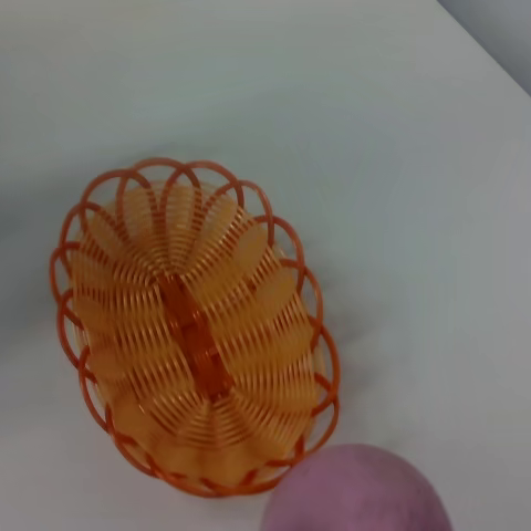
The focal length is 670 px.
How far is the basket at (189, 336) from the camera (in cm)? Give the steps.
True size: about 17.8 cm
Opposite edges: (130, 169), (262, 490)
Size in the image = sqrt((262 - 130)^2 + (490 - 169)^2) = 347 px
Depth = focal length * true size / size in the image = 670 * 17.8 / 347 = 34.4 cm
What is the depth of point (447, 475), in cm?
32.9
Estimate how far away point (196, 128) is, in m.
0.43
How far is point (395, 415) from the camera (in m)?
0.34
